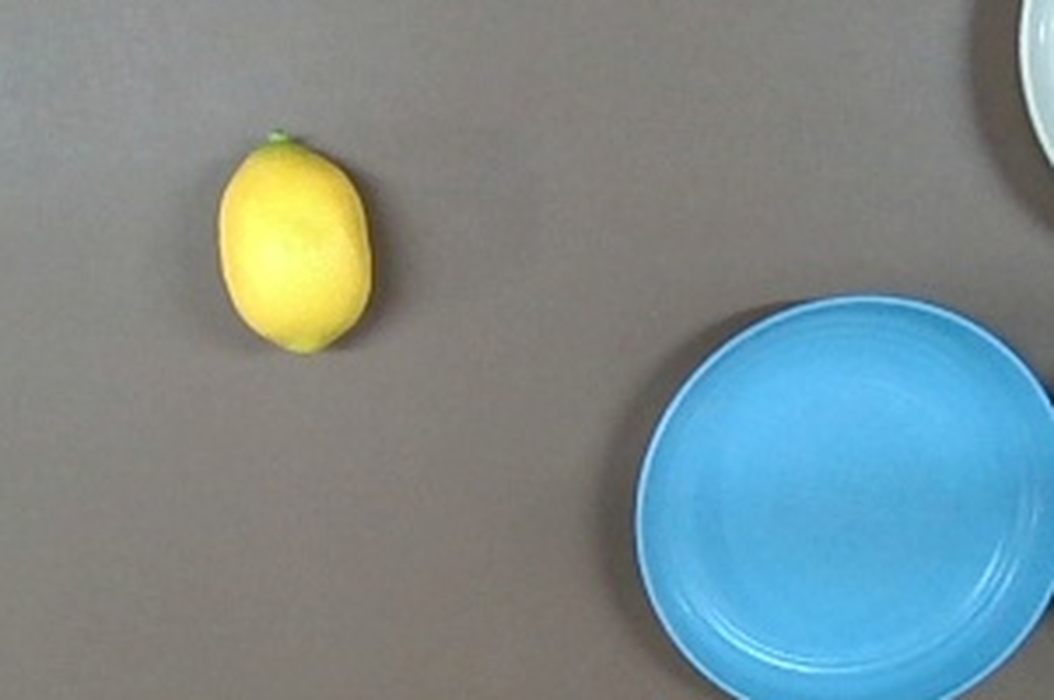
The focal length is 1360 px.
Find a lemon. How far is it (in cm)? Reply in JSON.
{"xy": [295, 225], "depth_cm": 54.7}
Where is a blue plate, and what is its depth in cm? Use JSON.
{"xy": [856, 481], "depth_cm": 62.4}
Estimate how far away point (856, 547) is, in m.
0.629
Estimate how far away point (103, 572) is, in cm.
63.2
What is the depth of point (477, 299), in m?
0.614
